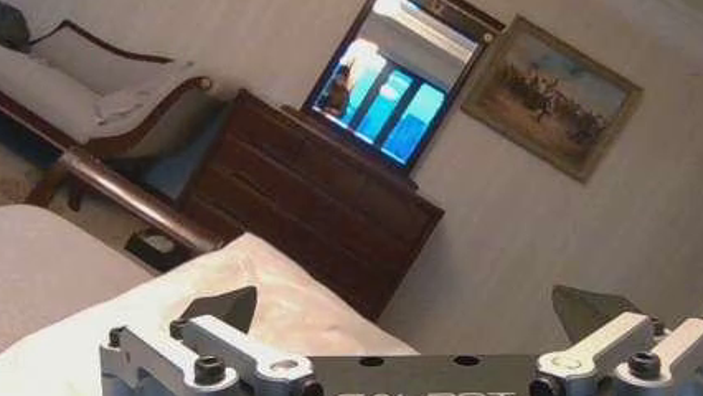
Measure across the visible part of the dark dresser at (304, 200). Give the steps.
Actual size ≈ 110.0 cm
Edge pixels: (211, 147), (411, 260)
Size in pixels = √((411 - 211)² + (260 - 147)²) = 230 px
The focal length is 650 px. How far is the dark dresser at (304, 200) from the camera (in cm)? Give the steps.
Depth = focal length × actual size / size in pixels = 650 × 110.0 / 230 = 310.9 cm
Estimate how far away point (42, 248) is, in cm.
140.9
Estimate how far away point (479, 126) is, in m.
3.57
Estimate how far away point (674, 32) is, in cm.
351.5
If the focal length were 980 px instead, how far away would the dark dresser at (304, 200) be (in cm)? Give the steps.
Depth = focal length × actual size / size in pixels = 980 × 110.0 / 230 = 468.7 cm
